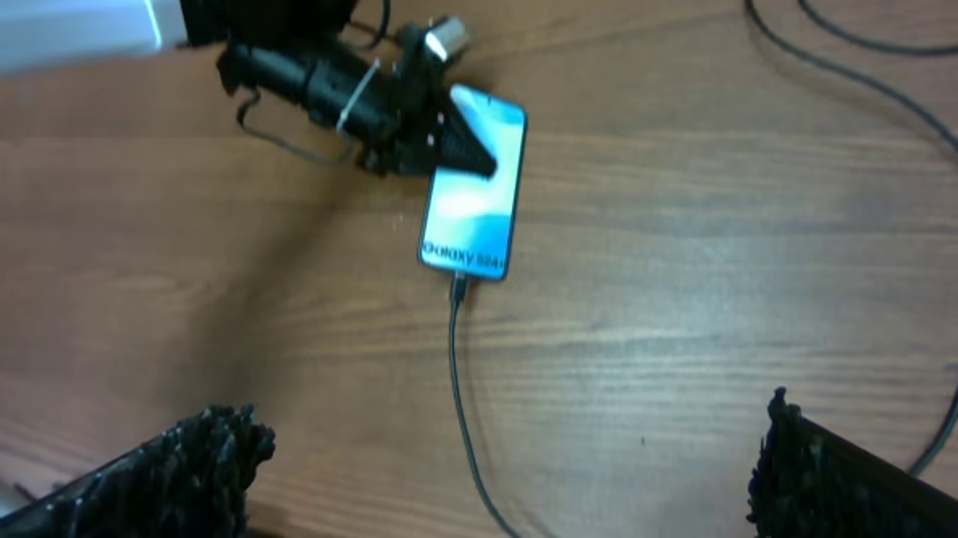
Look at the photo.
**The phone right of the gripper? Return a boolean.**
false

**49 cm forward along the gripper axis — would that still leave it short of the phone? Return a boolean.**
false

